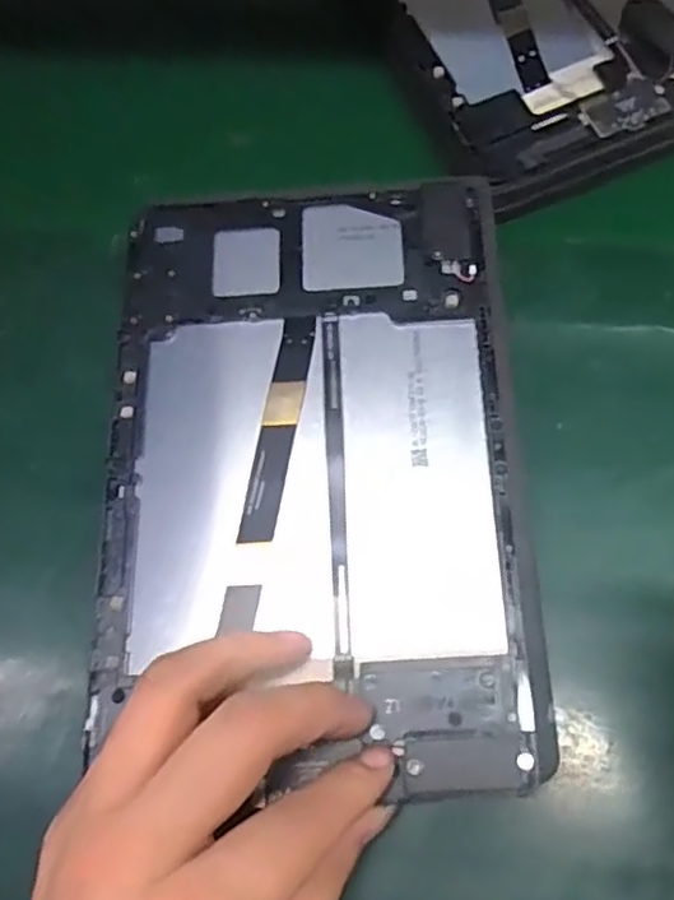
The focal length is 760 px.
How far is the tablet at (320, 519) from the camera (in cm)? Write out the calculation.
Edges: (390, 184), (390, 804)
True size ≈ 23.5 cm
Apparent size = 804 - 184 = 620 px
Depth = focal length * true size / apparent size = 760 * 23.5 / 620 = 28.8 cm
